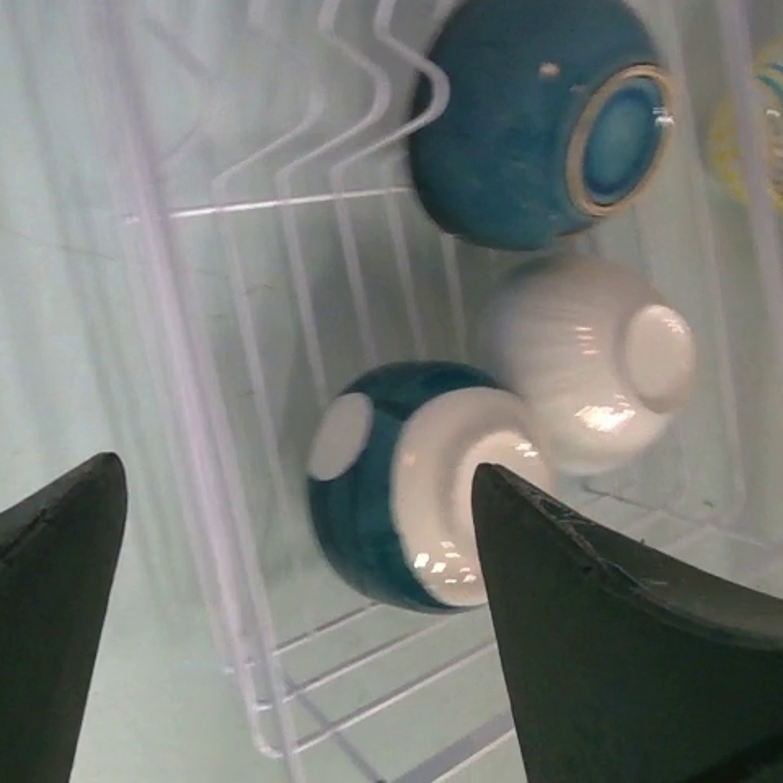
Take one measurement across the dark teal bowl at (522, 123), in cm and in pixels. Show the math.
Physical span ≈ 10.3 cm
Edge pixels: (426, 125), (671, 125)
Apparent span = 671 - 426 = 245 px
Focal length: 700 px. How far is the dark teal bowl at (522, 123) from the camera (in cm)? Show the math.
Depth = focal length * physical span / apparent span = 700 * 10.3 / 245 = 29.4 cm
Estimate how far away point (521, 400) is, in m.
0.337
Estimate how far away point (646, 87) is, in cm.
27.9
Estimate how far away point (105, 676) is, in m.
0.294
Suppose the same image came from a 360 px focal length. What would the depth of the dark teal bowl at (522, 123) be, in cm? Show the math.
Depth = focal length * physical span / apparent span = 360 * 10.3 / 245 = 15.1 cm
